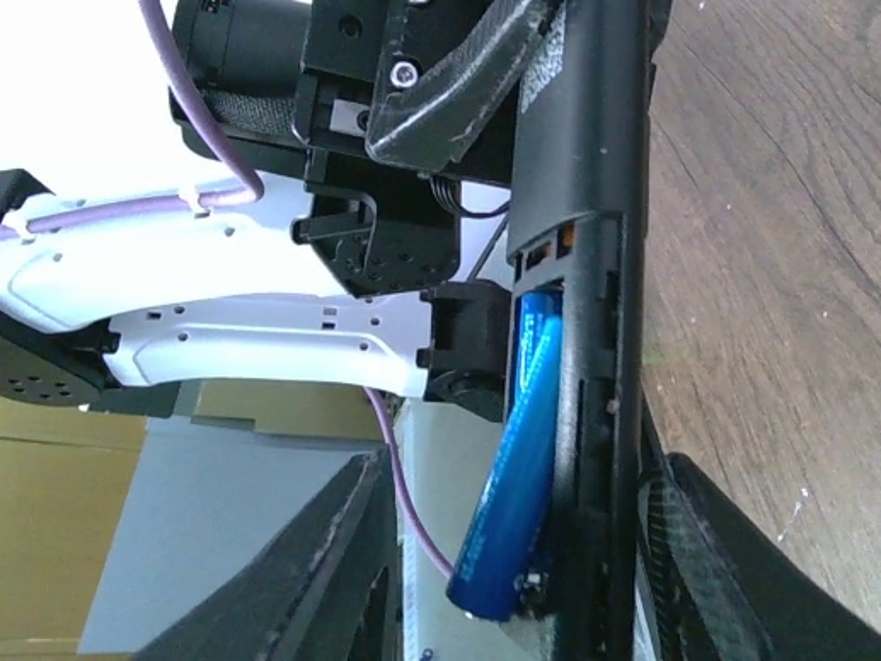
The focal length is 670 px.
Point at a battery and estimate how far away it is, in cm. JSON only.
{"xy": [495, 557], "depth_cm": 8.9}
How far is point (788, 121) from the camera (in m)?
0.414
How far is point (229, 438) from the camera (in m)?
3.106
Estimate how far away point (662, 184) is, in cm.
52.3
